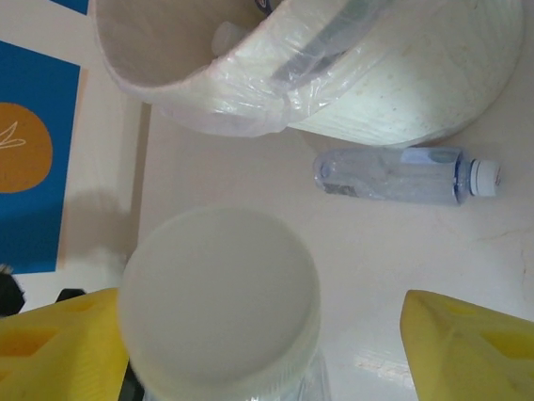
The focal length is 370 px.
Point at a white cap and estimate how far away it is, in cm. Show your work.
Pixel: (485, 175)
Edge pixels: (485, 160), (485, 196)
Size in the image = 196 − 160 = 36 px
Actual size ≈ 3.1 cm
Distance = focal length × actual size ÷ size in the image = 370 × 3.1 ÷ 36 = 31.9 cm
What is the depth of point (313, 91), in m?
0.194
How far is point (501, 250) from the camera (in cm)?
33.4
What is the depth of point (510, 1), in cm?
26.3
